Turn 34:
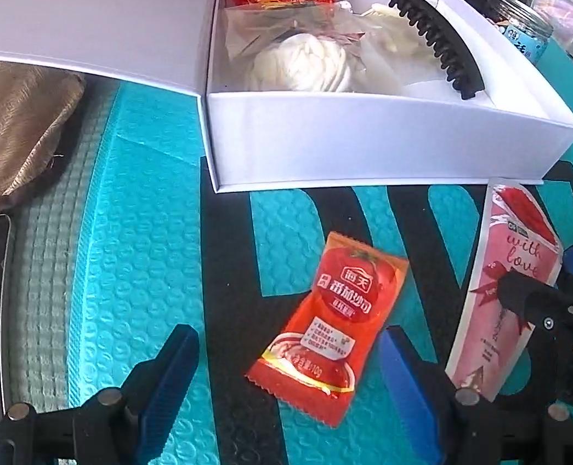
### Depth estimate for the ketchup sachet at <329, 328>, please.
14.3 cm

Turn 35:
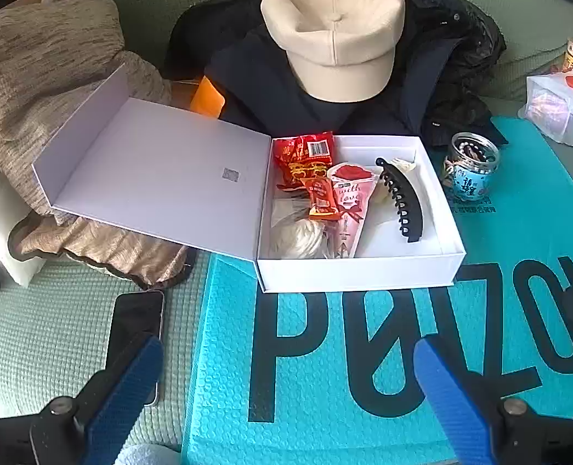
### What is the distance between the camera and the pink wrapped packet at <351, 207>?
46.9 cm

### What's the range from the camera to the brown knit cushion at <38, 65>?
32.7 cm

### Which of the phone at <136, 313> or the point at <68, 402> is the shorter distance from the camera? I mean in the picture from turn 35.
The point at <68, 402>

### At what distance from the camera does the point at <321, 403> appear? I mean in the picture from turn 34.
12.6 cm

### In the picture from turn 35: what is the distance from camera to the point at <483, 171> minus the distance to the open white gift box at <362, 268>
6.9 cm

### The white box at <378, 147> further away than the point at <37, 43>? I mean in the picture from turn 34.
Yep

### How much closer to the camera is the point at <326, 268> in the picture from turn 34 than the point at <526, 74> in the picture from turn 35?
57.4 cm

